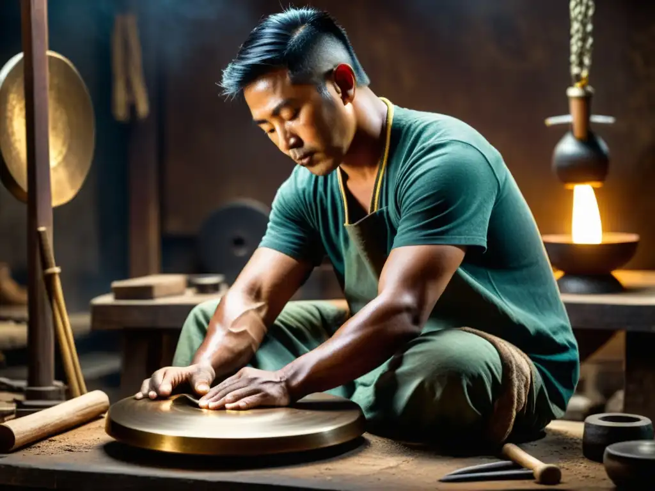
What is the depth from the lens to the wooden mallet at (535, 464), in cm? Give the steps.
Edges: (501, 451), (561, 480)
Actual span across the view ≈ 19.2 cm
Apparent span = √((561 - 501)² + (480 - 451)²) = 67 px
Focal length ≈ 1010 px
Distance from the camera = focal length × actual span / apparent span = 1010 × 19.2 / 67 = 289.4 cm
